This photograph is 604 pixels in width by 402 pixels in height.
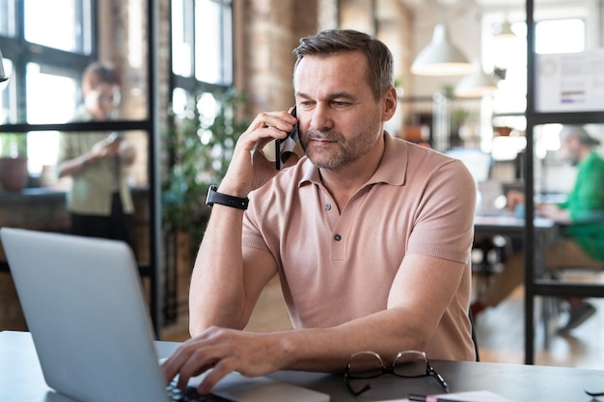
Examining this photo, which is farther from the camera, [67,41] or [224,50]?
[224,50]

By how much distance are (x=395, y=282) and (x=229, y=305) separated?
0.39 m

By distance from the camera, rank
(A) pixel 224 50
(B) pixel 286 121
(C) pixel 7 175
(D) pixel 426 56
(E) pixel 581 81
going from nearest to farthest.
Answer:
(B) pixel 286 121 < (E) pixel 581 81 < (C) pixel 7 175 < (D) pixel 426 56 < (A) pixel 224 50

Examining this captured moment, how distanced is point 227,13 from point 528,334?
4.88 metres

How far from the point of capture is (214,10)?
708cm

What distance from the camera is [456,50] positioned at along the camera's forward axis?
20.3 ft

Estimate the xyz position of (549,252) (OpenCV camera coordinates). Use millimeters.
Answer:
(1037, 214, 3363)

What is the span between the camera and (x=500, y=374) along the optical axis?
1.39 meters

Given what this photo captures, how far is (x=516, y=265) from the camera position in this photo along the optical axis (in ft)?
17.3

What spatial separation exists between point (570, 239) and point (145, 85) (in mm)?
2089

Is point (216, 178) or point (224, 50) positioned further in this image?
point (224, 50)

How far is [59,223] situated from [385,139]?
8.46 feet

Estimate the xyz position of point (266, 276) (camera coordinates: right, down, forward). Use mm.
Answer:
(-85, 181, 1931)

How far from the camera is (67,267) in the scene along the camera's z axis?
108 centimetres

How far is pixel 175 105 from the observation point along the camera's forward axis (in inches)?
237

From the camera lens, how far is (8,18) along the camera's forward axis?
4.17m

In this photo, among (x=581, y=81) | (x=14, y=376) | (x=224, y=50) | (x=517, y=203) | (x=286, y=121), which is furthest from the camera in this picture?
(x=224, y=50)

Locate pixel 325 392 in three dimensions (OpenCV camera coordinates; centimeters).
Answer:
(4, 31, 130)

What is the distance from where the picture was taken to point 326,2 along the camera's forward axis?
9086 mm

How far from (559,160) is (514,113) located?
857 centimetres

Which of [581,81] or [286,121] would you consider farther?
[581,81]

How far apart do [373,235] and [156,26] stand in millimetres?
2086

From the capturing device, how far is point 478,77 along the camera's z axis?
7695mm
